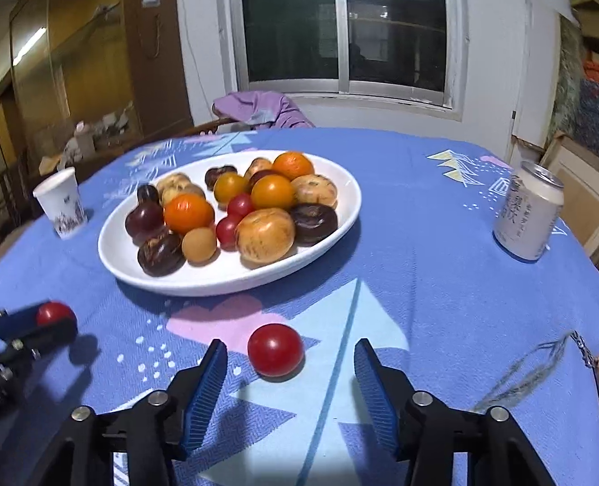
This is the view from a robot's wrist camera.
Point (315, 55): more than 0.57 m from the lens or not? Answer: Yes
Please tell me the depth of point (460, 393) as seen from the camera. A rough figure will do. Answer: Relative to the camera, point (460, 393) sits at a depth of 0.13 m.
Find the distance between point (358, 246) and point (155, 166). A rough figure will do. Answer: The Euclidean distance from point (358, 246) to point (155, 166) measures 0.42 m.
How much extra depth does point (118, 323) have over point (284, 357)? A rough figure will do. Answer: With point (284, 357) set to zero depth, point (118, 323) sits at 0.04 m.
How far does the camera sit from point (358, 246)? A rough figure will do. Answer: Point (358, 246) appears at a camera distance of 0.24 m.
Next, the distance between point (460, 393) and point (284, 357). A rough figure will do. Answer: The vector from point (460, 393) to point (284, 357) has a length of 0.11 m.
Check which of point (155, 166) and point (100, 358) is farther from the camera. Answer: Of point (155, 166) and point (100, 358), the more remote from the camera is point (155, 166).
